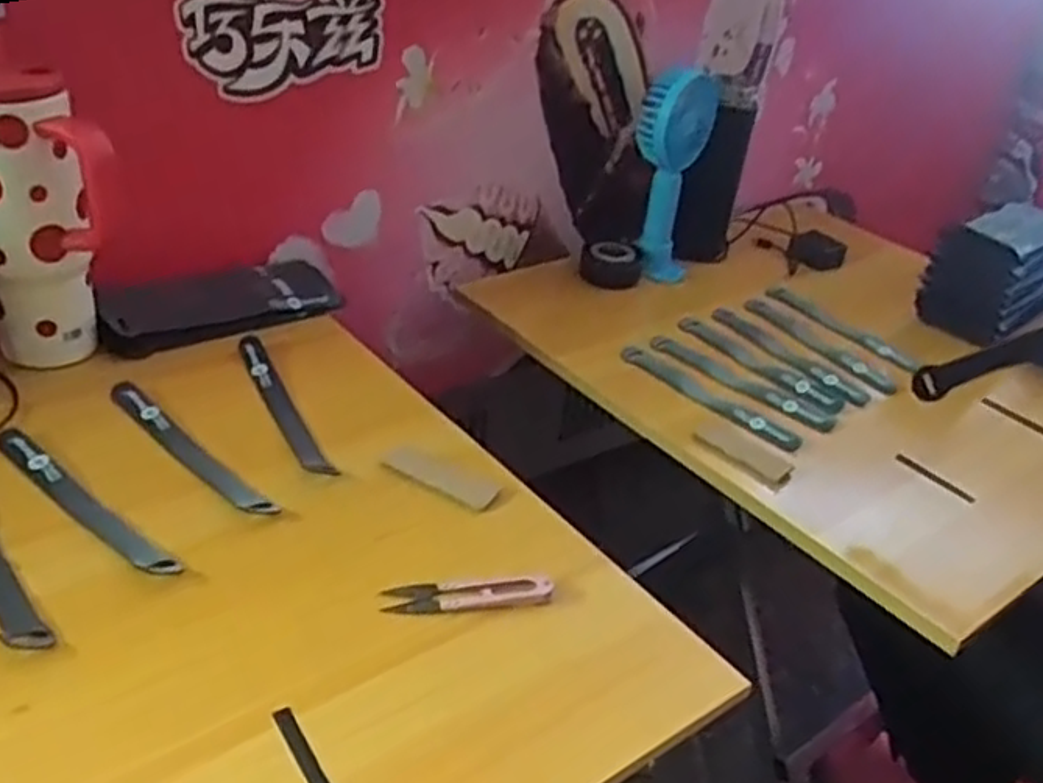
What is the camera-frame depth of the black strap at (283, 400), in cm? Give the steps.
Opposite edges: (241, 338), (325, 475)
Real size parallel to the image plane ≈ 12.2 cm
Size in pixels = √((325 - 241)² + (475 - 338)²) = 161 px
Focal length ≈ 920 px
Distance from the camera = focal length · real size / size in pixels = 920 · 12.2 / 161 = 69.7 cm
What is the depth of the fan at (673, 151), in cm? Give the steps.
Opposite edges: (691, 66), (647, 278)
Real size parallel to the image plane ≈ 22.7 cm
Size in pixels = √((691 - 647)² + (278 - 66)²) = 217 px
Distance from the camera = focal length · real size / size in pixels = 920 · 22.7 / 217 = 96.2 cm
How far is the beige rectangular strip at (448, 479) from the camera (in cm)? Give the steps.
Opposite edges: (389, 451), (494, 502)
Real size parallel to the image plane ≈ 8.2 cm
Size in pixels = √((494 - 389)² + (502 - 451)²) = 117 px
Distance from the camera = focal length · real size / size in pixels = 920 · 8.2 / 117 = 64.5 cm
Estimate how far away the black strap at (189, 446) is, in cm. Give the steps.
Opposite edges: (113, 386), (267, 515)
Real size parallel to the image plane ≈ 14.0 cm
Size in pixels = √((267 - 113)² + (515 - 386)²) = 201 px
Distance from the camera = focal length · real size / size in pixels = 920 · 14.0 / 201 = 64.1 cm
